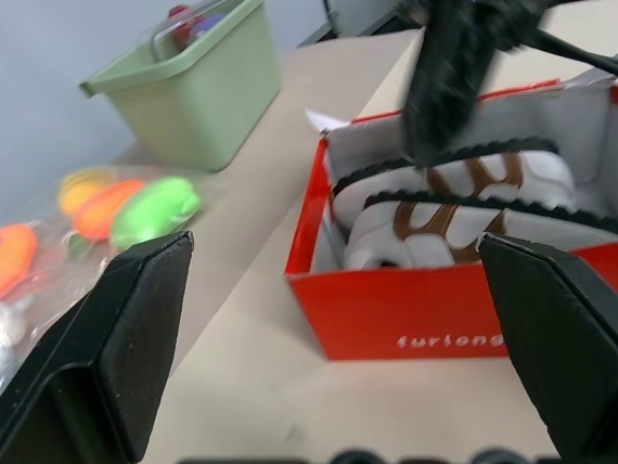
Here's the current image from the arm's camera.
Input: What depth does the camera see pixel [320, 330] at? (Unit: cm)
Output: 24 centimetres
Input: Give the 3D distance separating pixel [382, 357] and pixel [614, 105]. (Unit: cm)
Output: 21 centimetres
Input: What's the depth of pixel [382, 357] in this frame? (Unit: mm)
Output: 248 millimetres
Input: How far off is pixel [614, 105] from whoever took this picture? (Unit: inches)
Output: 10 inches
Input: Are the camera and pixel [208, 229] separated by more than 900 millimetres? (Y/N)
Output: N
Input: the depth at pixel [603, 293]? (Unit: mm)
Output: 70 millimetres
